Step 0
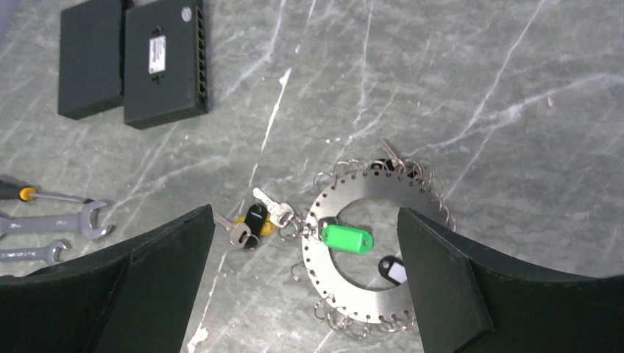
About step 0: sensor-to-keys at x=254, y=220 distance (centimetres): 33.0
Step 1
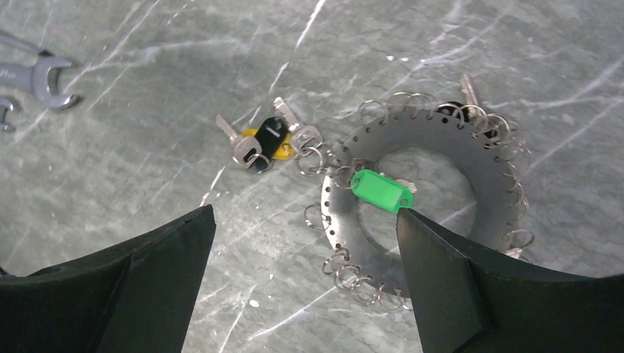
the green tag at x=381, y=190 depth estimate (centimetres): 24.0
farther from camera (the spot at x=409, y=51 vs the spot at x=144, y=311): spot at x=409, y=51
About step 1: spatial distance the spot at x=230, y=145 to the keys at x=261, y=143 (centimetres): 3.0
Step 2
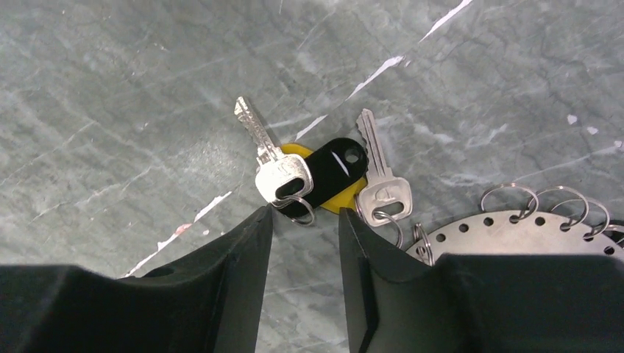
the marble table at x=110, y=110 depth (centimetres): 14.8
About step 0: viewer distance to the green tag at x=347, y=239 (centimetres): 30.2
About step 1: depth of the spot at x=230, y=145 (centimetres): 26.7
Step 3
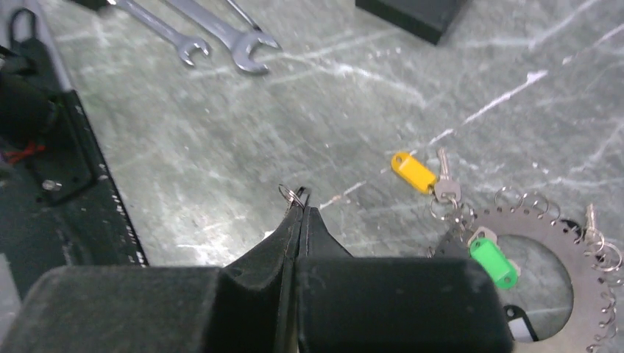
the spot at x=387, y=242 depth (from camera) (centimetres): 29.0
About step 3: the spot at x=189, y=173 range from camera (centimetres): 31.9
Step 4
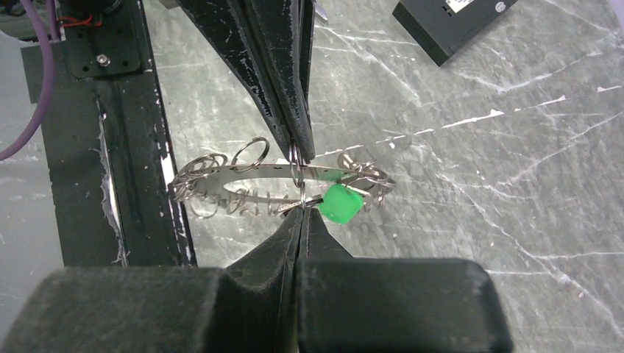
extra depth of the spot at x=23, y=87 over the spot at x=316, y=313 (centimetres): 30.4
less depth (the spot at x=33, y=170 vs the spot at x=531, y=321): spot at x=33, y=170
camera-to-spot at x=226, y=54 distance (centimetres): 11.1
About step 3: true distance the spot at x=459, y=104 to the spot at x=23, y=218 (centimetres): 44.9
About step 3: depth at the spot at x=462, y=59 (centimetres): 32.5
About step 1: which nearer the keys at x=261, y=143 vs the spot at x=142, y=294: spot at x=142, y=294
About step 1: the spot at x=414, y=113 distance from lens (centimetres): 23.6
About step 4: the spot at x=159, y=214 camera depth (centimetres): 33.8
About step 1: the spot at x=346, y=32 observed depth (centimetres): 24.7
